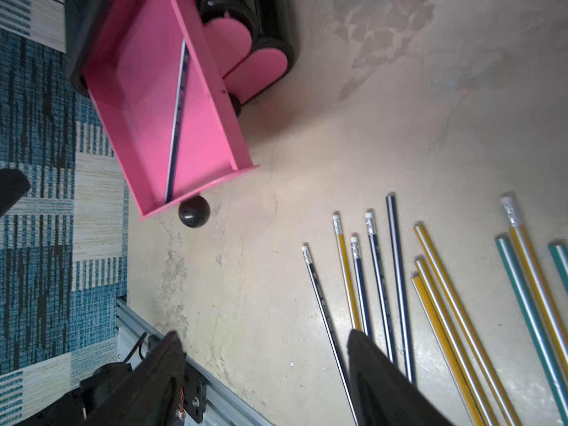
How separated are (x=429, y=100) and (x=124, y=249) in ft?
2.443

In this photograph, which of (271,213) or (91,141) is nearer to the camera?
(271,213)

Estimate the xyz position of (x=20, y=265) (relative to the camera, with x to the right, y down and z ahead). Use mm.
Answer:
(-583, 109, 481)

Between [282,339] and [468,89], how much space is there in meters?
0.292

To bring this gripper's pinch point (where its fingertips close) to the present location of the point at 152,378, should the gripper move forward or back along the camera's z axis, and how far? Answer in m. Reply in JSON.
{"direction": "back", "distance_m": 0.026}

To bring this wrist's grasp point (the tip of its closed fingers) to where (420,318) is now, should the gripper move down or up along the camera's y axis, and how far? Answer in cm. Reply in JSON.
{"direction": "down", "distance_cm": 3.3}

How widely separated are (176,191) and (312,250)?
0.548 feet

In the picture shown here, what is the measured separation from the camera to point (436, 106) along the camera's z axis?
0.675 feet

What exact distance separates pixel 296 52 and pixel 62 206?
623 millimetres

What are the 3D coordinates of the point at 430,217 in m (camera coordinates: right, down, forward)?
(0.119, 0.003, 0.208)

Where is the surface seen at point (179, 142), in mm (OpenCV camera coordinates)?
(-111, -69, 244)

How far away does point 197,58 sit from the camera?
166 mm

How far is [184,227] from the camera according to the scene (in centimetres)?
42.9

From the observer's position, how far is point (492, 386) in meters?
0.183

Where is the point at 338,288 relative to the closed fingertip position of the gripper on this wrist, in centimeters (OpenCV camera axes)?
(6.3, 2.3, 16.0)

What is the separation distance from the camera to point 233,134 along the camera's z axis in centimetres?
18.3

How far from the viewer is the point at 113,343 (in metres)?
0.638

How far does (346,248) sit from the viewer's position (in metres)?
0.250

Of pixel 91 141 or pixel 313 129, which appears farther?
pixel 91 141

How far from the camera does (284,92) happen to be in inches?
11.63

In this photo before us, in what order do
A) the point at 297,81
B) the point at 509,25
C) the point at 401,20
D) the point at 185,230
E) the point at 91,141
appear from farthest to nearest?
the point at 91,141 → the point at 185,230 → the point at 297,81 → the point at 401,20 → the point at 509,25

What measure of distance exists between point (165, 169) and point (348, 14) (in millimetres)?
246

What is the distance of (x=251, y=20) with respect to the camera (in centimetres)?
21.1

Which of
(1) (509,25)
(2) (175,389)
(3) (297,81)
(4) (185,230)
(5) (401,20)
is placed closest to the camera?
(2) (175,389)

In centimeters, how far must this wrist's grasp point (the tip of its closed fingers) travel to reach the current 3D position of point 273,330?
22.9

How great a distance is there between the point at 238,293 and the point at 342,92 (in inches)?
10.81

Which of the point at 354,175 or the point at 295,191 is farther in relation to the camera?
the point at 295,191
